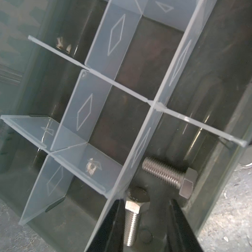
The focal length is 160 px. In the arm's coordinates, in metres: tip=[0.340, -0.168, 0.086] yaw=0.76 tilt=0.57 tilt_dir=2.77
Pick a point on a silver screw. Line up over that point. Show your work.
Silver screw: pixel (132, 219)
Spot straight below the gripper: (158, 178)
Error right in the picture ≈ -0.025 m
Error up in the picture ≈ -0.037 m
Picture right, in the arm's axes = (cos(yaw), sin(yaw)) = (cos(0.76), sin(0.76)) = (0.725, 0.689)
Picture up, in the arm's axes = (-sin(yaw), cos(yaw)) = (-0.689, 0.725)
Move = error right × picture right + error up × picture up = -0.025 × (0.725, 0.689) + (-0.037) × (-0.689, 0.725) = (0.007, -0.044) m
Goal = tip + move = (0.340, -0.168) + (0.007, -0.044) = (0.347, -0.212) m
Length of the move = √(0.007² + (-0.044)²) = 0.045 m
Lined up already (within 0.02 m)? 0.045 ≥ 0.02, so no
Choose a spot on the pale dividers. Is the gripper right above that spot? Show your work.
Pale dividers: pixel (102, 51)
Spot straight below the gripper: (158, 178)
Error right in the picture ≈ -0.042 m
Error up in the picture ≈ 0.105 m
Picture right, in the arm's axes = (cos(yaw), sin(yaw)) = (cos(0.76), sin(0.76)) = (0.725, 0.689)
Picture up, in the arm's axes = (-sin(yaw), cos(yaw)) = (-0.689, 0.725)
Move = error right × picture right + error up × picture up = -0.042 × (0.725, 0.689) + 0.105 × (-0.689, 0.725) = (-0.103, 0.047) m
Goal = tip + move = (0.340, -0.168) + (-0.103, 0.047) = (0.237, -0.121) m
Length of the move = √((-0.103)² + 0.047²) = 0.113 m
Lined up (within 0.02 m)? 0.113 ≥ 0.02, so no
